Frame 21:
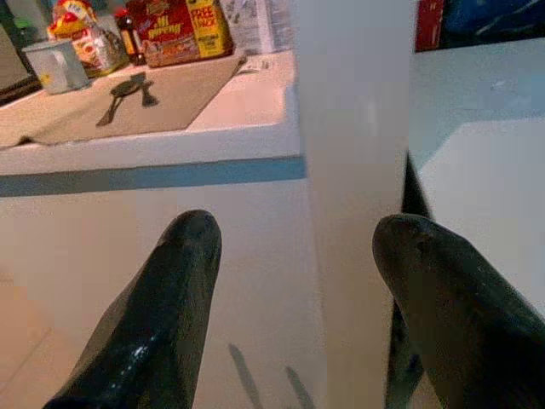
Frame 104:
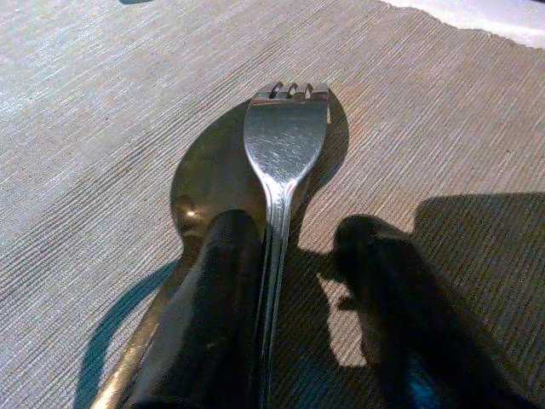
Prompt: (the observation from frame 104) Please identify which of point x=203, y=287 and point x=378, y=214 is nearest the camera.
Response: point x=203, y=287

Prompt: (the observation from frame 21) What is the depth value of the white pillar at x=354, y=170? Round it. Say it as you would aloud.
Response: thirty-two centimetres

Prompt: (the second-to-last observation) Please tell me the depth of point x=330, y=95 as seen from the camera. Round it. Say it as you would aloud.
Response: twenty-nine centimetres

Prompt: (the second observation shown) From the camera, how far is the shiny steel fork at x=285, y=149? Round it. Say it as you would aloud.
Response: twelve centimetres

